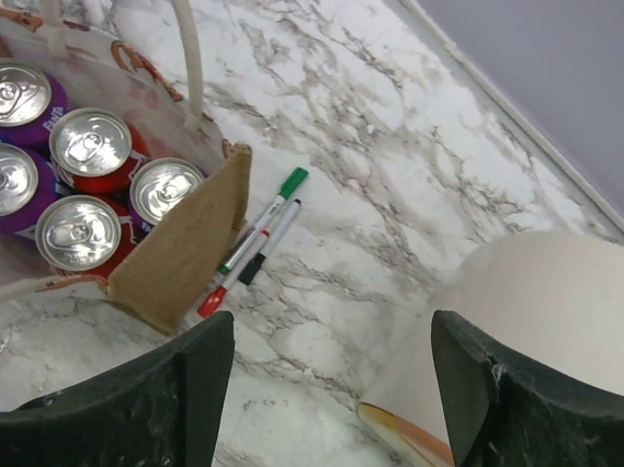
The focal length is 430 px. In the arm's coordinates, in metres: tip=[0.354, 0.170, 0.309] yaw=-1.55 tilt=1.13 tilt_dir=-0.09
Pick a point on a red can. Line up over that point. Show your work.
Red can: pixel (86, 232)
Where the gripper would land: (270, 351)
Offset right in the image ≈ -0.137 m
Offset up in the image ≈ 0.075 m
Image right, in the arm's axes = (cos(yaw), sin(yaw)) = (cos(-1.55), sin(-1.55)) = (0.021, -1.000)
Image up, in the arm's axes = (-sin(yaw), cos(yaw)) = (1.000, 0.021)
Move = offset right · image right + offset up · image up = -0.137 · (0.021, -1.000) + 0.075 · (1.000, 0.021) = (0.072, 0.139) m
New position = tip + move = (0.354, 0.170) + (0.072, 0.139) = (0.426, 0.309) m
Length of the move = √(0.072² + 0.139²) = 0.157 m
Lined up before moving (within 0.02 m)? 0.157 ≥ 0.02, so no
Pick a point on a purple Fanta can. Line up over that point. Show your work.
Purple Fanta can: pixel (30, 186)
Where the gripper would land: (270, 351)
Offset right in the image ≈ -0.178 m
Offset up in the image ≈ 0.106 m
Image right, in the arm's axes = (cos(yaw), sin(yaw)) = (cos(-1.55), sin(-1.55)) = (0.021, -1.000)
Image up, in the arm's axes = (-sin(yaw), cos(yaw)) = (1.000, 0.021)
Move = offset right · image right + offset up · image up = -0.178 · (0.021, -1.000) + 0.106 · (1.000, 0.021) = (0.102, 0.180) m
New position = tip + move = (0.354, 0.170) + (0.102, 0.180) = (0.456, 0.350) m
Length of the move = √(0.102² + 0.180²) = 0.207 m
Lined up before moving (within 0.02 m)? 0.207 ≥ 0.02, so no
